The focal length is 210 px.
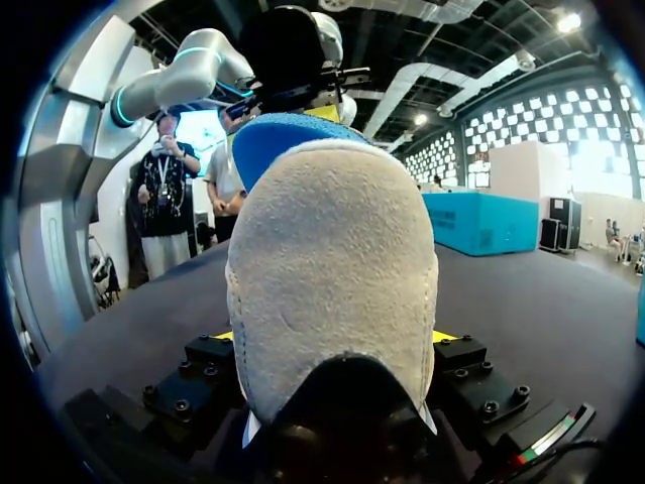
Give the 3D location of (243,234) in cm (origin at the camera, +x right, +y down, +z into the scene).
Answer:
(-2.4, -0.2, 6.1)

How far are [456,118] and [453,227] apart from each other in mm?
7615

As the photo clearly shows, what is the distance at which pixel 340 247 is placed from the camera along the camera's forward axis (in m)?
0.055

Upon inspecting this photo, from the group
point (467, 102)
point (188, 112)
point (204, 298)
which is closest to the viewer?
point (204, 298)

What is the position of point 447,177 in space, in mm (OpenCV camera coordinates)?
(4054, -2144, 5864)

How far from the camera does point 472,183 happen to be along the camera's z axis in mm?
5067

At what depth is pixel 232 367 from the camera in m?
0.070

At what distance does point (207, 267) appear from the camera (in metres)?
0.372

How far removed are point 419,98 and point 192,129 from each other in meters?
6.412

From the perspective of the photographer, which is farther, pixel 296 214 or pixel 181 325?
pixel 181 325

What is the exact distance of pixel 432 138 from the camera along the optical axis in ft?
20.384

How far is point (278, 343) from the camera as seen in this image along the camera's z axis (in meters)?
0.051

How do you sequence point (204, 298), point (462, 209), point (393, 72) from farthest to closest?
1. point (393, 72)
2. point (462, 209)
3. point (204, 298)

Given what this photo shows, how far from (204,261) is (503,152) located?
21.298 ft

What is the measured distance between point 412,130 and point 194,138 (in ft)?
23.756

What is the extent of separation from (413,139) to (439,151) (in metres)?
1.148

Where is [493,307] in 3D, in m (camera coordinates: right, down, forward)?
(0.194, 0.074, 0.177)

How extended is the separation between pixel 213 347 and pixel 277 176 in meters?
0.073

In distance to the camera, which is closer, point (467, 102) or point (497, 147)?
point (497, 147)

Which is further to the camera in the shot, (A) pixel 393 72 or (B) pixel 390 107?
(B) pixel 390 107

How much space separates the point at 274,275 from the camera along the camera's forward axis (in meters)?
0.056

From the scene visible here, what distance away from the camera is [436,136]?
6.067 m

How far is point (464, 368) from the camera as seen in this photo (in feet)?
0.183
